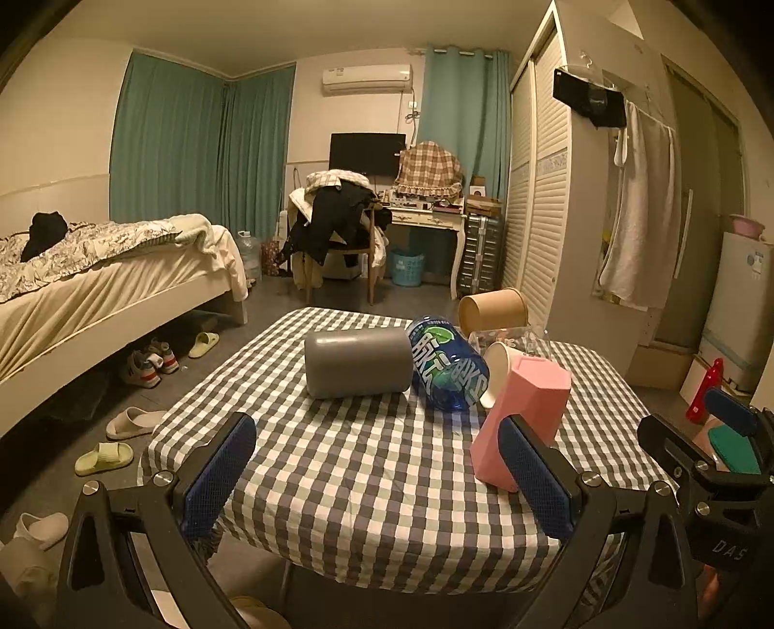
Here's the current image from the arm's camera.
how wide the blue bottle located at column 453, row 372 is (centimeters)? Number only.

6.1

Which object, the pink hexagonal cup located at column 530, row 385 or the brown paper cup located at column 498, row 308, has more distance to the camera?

brown paper cup

